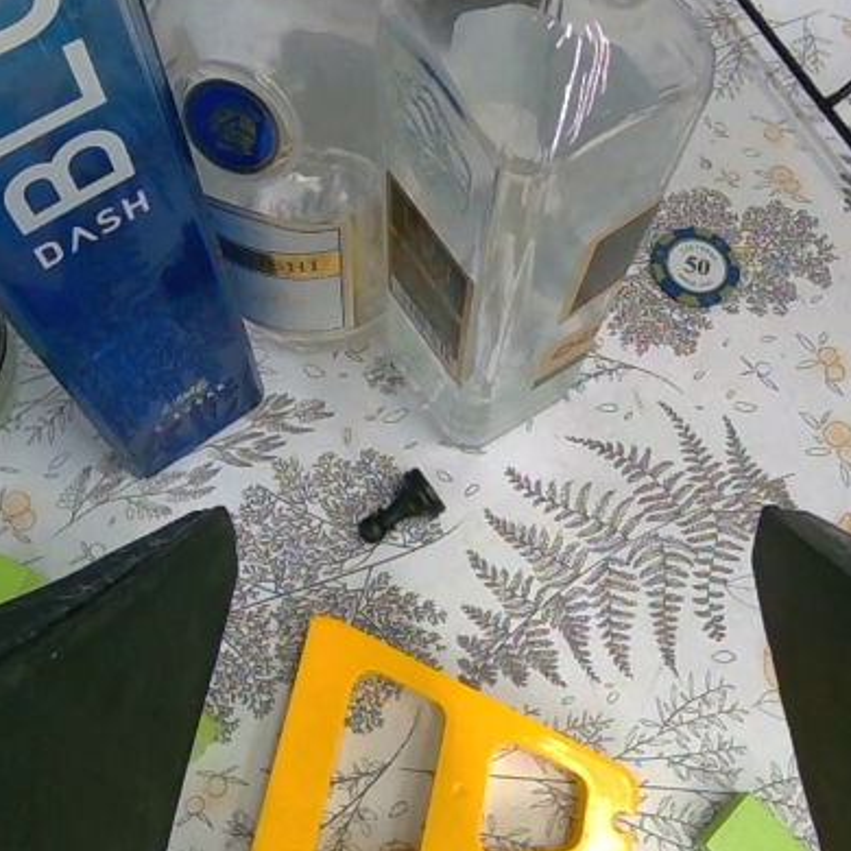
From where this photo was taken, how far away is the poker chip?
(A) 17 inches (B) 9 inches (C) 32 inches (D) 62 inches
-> A
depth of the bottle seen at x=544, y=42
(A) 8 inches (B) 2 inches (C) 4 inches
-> A
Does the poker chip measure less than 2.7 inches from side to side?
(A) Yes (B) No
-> A
